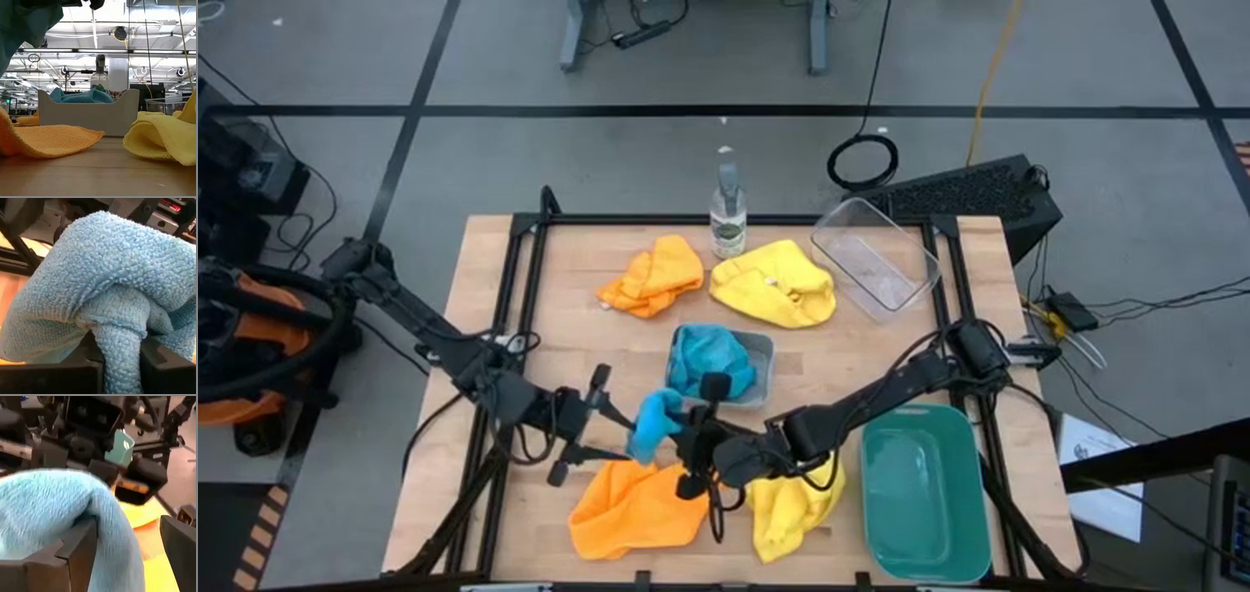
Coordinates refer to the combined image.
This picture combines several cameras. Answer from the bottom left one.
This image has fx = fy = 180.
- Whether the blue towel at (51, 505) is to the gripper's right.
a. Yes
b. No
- b
